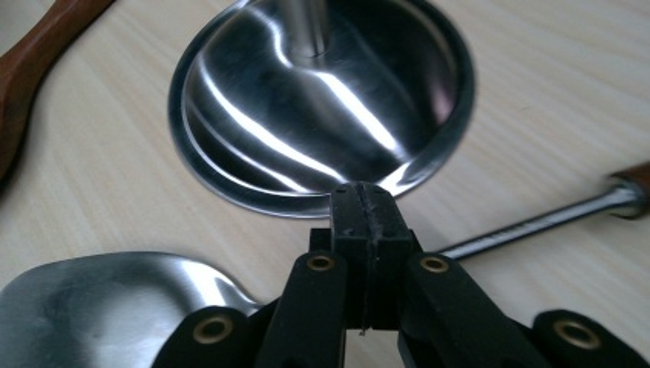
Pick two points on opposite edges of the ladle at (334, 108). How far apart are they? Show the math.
Physical size ≈ 14.1 cm
Endpoints: (169, 108), (469, 108)
Size in pixels = 469 − 169 = 300 px
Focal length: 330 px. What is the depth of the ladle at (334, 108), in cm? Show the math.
Depth = focal length × physical size ÷ size in pixels = 330 × 14.1 ÷ 300 = 15.5 cm
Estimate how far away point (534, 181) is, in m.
0.131
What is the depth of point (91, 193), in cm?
15.1
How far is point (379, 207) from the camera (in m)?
0.086
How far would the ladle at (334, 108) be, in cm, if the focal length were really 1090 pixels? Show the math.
Depth = focal length × physical size ÷ size in pixels = 1090 × 14.1 ÷ 300 = 51.2 cm
